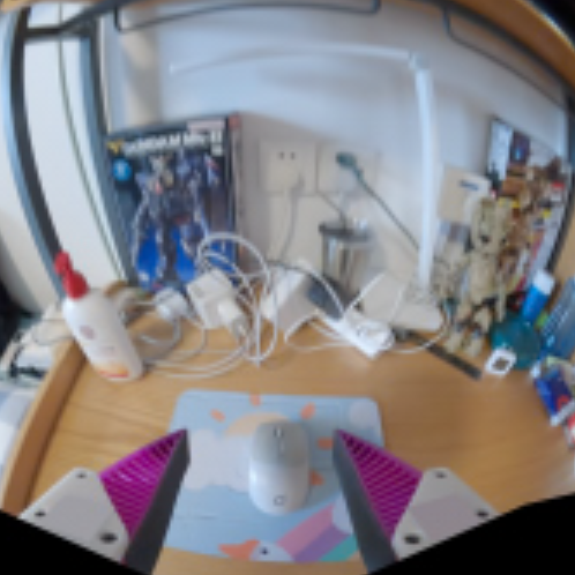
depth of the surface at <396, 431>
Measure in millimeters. It's roughly 330 millimeters from the lens.
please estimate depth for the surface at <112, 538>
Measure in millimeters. Close to 51 millimeters.
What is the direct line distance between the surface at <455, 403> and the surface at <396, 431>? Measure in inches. 4.3 inches or so.
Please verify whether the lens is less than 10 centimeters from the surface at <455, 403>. No.
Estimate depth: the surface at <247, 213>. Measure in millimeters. Approximately 502 millimeters.
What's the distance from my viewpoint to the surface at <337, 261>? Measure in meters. The camera is 0.458 meters from the surface at <337, 261>.
